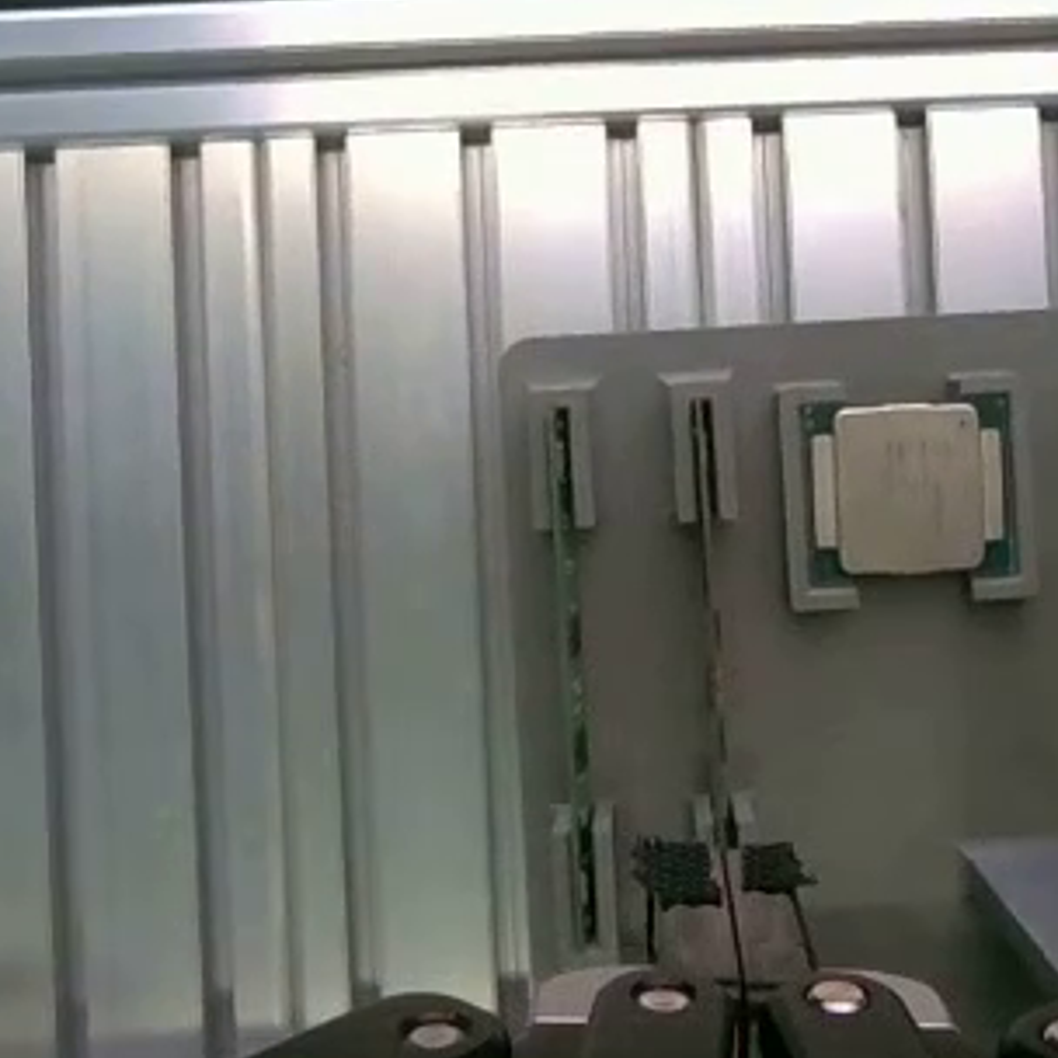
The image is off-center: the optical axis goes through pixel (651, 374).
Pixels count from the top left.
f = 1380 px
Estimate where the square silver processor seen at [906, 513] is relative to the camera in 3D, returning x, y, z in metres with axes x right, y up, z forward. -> (0.066, -0.036, 0.353)
